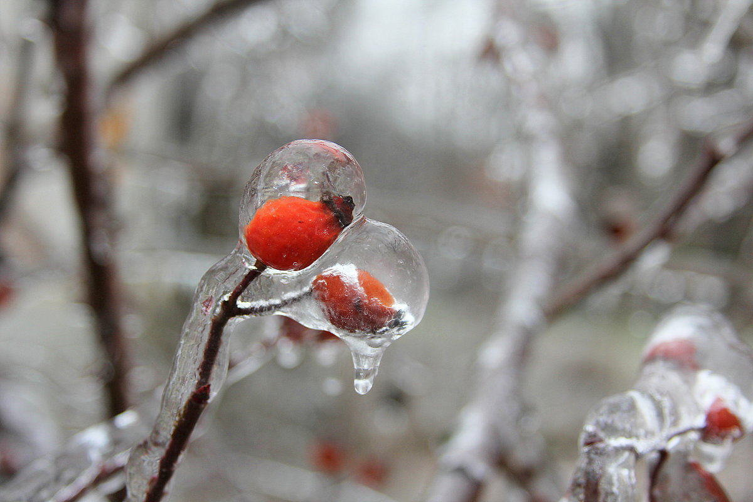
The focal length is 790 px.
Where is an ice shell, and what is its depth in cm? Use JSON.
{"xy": [383, 268], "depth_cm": 8.5}
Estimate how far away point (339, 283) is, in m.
0.086
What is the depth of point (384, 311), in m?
0.086
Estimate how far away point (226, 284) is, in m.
0.088
